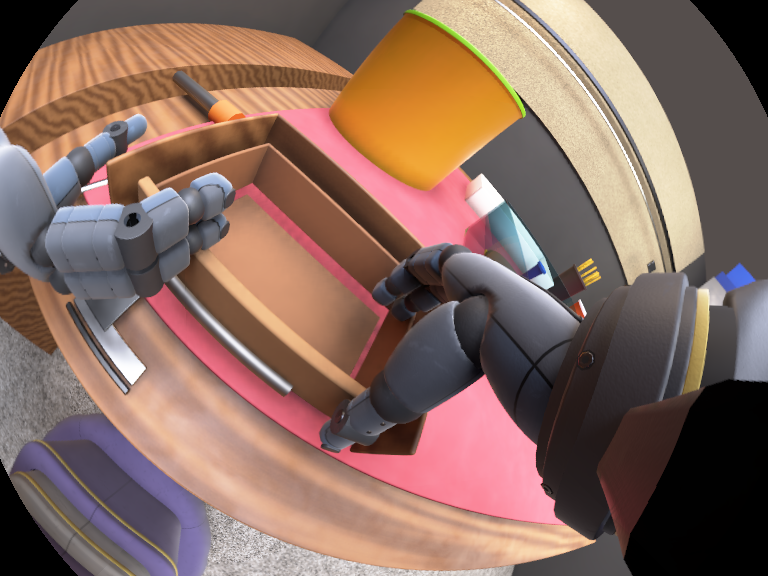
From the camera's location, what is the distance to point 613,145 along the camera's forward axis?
0.921 m

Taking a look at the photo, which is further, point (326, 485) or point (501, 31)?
point (501, 31)

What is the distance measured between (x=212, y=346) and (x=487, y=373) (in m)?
0.163

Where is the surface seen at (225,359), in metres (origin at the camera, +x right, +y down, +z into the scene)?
(-0.105, 0.048, 0.141)

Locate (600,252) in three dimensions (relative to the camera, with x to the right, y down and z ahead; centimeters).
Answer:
(159.4, -26.1, 137.4)

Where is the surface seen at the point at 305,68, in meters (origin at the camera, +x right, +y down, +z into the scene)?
(-0.278, -0.777, 0.628)

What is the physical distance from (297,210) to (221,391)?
15.3cm

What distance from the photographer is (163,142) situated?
0.089 metres

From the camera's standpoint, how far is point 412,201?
436 mm

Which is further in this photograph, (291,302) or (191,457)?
(291,302)

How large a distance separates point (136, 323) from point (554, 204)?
6.186 feet

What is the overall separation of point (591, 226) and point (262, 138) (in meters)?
1.941

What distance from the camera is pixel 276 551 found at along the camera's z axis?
0.466 metres

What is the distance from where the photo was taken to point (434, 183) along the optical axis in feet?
1.617

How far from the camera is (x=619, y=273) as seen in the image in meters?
1.377

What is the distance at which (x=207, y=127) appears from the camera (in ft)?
0.372

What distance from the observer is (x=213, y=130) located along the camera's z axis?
0.394 feet

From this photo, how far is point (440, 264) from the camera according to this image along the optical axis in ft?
0.384

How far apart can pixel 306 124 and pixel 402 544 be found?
1.839 feet

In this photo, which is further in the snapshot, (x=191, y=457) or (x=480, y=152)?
(x=480, y=152)

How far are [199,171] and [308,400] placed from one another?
16.2 centimetres

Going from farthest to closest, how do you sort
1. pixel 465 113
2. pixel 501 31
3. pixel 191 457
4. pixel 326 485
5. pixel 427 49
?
pixel 501 31 > pixel 465 113 > pixel 427 49 > pixel 326 485 > pixel 191 457

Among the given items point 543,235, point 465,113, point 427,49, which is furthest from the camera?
point 543,235
